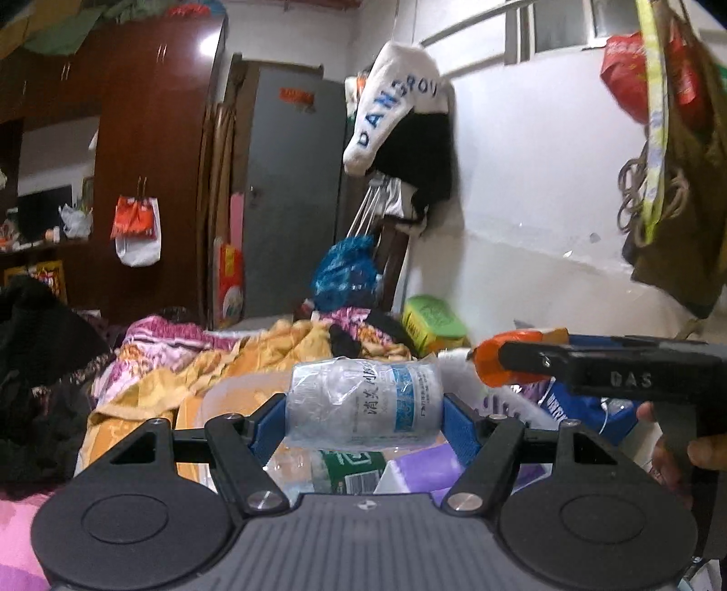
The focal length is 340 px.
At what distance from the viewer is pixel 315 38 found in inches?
80.91

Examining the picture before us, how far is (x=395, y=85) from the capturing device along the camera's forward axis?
38.45 inches

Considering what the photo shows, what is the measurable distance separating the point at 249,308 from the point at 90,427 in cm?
198.8

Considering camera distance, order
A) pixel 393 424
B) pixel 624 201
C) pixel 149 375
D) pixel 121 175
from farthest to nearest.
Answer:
pixel 121 175
pixel 149 375
pixel 624 201
pixel 393 424

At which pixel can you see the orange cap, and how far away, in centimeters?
(488,364), 21.3 centimeters

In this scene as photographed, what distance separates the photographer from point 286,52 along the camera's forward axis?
2037 millimetres

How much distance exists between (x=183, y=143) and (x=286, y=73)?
96.9cm

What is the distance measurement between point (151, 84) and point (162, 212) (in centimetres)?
89.8

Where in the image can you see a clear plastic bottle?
(363, 402)

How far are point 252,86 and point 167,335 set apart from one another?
2.042 metres

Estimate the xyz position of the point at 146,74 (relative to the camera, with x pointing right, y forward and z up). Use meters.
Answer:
(-1.372, 1.367, 1.579)

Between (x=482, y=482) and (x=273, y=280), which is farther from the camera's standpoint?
(x=273, y=280)

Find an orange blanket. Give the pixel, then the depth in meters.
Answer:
(190, 378), 0.905 meters

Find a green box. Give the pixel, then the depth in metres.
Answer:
(431, 321), 1.237 metres

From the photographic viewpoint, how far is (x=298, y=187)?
2.387 meters

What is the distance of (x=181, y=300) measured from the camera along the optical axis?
2044mm

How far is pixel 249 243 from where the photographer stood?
2.395m

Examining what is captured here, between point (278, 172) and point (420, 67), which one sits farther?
point (278, 172)

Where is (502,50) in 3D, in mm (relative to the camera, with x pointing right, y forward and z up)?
(522, 863, 1009)

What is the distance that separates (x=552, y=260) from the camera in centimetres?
87.3

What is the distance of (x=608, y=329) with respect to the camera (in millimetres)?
707
